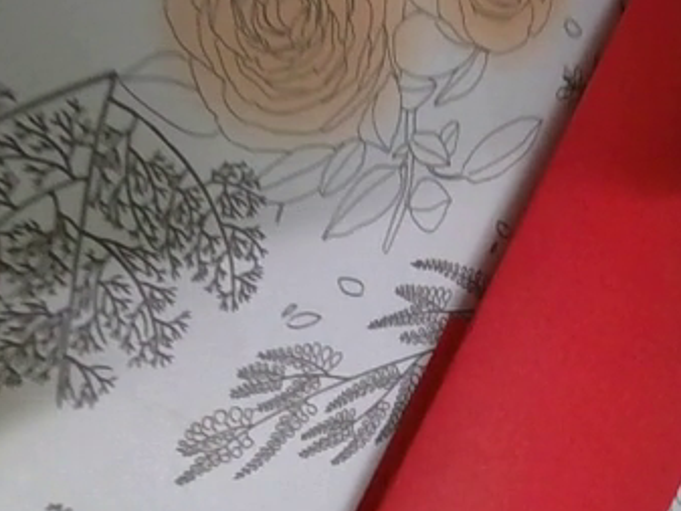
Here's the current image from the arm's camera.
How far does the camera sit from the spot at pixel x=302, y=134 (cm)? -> That's 12.5 centimeters.
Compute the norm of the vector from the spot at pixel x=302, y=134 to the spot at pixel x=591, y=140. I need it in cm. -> Looks like 6.4 centimeters.
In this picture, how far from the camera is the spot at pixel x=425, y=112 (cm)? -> 13.6 centimeters from the camera.
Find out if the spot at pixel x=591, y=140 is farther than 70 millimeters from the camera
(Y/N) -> Y
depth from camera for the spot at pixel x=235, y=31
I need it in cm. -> Somewhere near 11.6 centimeters.
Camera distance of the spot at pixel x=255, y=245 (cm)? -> The camera is 12.6 centimeters from the spot at pixel x=255, y=245.
